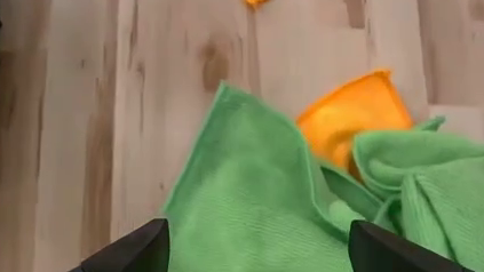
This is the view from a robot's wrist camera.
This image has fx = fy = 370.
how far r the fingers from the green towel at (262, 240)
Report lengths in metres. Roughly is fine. 0.11
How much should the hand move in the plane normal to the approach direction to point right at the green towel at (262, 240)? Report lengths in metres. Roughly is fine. right by 0.01, down by 0.05
